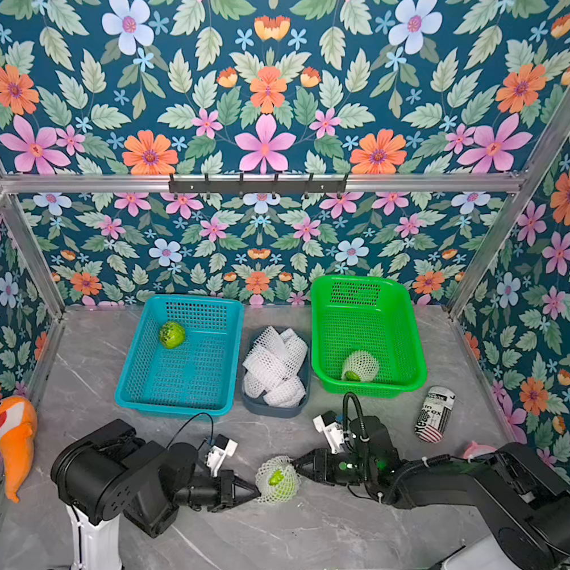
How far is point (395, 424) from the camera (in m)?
0.992
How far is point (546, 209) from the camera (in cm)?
91.5
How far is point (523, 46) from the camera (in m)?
0.764
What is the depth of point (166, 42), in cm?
74.2
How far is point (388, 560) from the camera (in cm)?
80.6
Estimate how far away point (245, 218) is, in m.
1.042
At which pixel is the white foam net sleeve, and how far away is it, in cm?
(367, 366), 99.9 cm
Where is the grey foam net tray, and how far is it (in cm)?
(304, 371), 104.7 cm
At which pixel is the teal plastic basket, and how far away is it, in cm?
(200, 376), 106.6 cm
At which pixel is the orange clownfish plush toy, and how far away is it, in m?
(13, 422), 0.901 m
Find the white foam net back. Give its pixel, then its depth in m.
(273, 364), 1.028 m
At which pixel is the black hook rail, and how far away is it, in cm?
(207, 186), 93.9 cm
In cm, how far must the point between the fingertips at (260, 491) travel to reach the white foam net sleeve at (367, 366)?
39.1
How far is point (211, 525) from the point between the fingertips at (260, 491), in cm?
12.0
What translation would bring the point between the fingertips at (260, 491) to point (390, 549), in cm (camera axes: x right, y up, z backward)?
25.2, -9.8, 4.1
